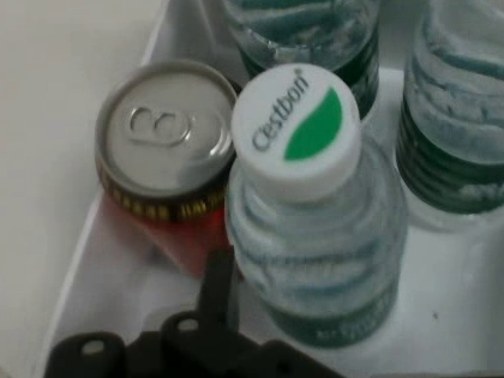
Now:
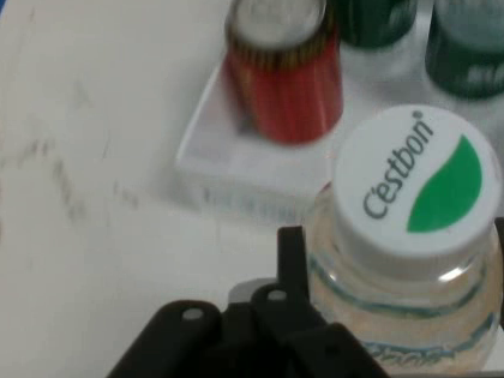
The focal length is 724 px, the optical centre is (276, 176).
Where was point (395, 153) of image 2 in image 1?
moved
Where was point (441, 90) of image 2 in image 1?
[421, 198]
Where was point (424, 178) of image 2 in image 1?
moved
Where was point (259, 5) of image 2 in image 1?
[140, 122]
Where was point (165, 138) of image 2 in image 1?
[48, 275]
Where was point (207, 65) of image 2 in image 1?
hidden
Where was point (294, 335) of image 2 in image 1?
on the gripper
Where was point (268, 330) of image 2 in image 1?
on the gripper
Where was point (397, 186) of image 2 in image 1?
moved
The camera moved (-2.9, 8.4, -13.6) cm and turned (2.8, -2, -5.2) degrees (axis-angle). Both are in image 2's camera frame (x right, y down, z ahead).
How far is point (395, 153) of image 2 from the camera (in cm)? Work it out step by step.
Same point in image 1: it moved, so can't triangulate
Estimated depth ≈ 15.2 cm
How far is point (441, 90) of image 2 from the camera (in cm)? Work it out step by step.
Same point in image 1: (421, 198)
Lens distortion: small
Corrected for the turn = (421, 198) rotated by (-2.8, 2, 5.2) degrees = (444, 248)
Parallax in y = 248 - 90 = 158 px
Pixels from centre = 248 - 176 = 72 px
Depth = (focal length * move down - pixels from centre * move ahead) / parallax = (724 * 8.4 - 72 * (-13.6)) / 158 = (6081.6 - (-979.2)) / 158 = 7060.8 / 158 = 44.7 cm
